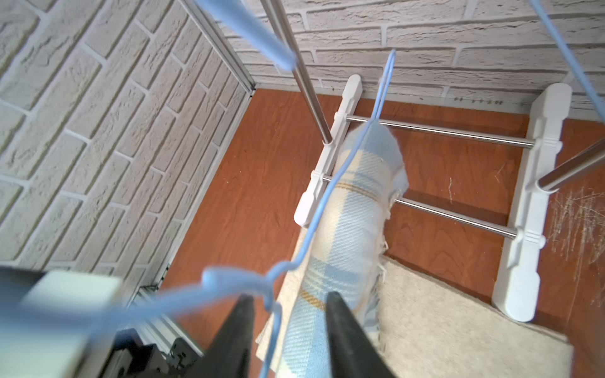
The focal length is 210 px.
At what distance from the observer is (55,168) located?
442 mm

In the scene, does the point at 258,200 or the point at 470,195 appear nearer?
the point at 470,195

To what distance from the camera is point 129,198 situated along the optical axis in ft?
1.869

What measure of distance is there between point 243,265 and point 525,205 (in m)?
0.570

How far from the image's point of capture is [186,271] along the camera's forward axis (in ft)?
2.021

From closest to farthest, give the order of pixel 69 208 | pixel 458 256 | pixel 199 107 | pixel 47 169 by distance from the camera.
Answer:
pixel 458 256 < pixel 47 169 < pixel 69 208 < pixel 199 107

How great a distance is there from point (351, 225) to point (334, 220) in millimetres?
19

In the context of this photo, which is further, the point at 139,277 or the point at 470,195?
the point at 139,277

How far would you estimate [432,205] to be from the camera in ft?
1.397

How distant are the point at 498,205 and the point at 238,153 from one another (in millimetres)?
646

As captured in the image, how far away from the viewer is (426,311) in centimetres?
37.1

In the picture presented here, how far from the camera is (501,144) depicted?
0.403m

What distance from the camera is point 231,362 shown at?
0.061m

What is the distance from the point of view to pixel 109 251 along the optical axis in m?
0.567

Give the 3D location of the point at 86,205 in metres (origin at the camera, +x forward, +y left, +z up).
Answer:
(0.500, 0.484, -0.044)

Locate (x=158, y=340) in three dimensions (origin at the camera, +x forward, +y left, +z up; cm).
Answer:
(57.1, 36.0, -38.8)

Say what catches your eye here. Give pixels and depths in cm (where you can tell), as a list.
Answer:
- thin light-blue wire hanger [314, 216]
- scarf [354, 202]: 23.8 cm

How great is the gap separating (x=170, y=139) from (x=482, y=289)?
0.777 meters
